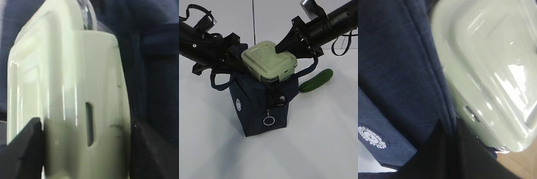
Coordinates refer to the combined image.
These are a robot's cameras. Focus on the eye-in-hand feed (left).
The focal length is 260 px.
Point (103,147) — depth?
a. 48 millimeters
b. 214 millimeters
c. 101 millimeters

c

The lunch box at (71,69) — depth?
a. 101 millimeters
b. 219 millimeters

a

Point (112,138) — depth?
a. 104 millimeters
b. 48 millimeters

a

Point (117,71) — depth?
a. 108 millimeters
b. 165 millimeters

a

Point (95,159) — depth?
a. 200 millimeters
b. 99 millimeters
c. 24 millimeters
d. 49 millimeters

b

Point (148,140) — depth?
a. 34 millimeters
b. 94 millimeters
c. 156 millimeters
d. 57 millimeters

b

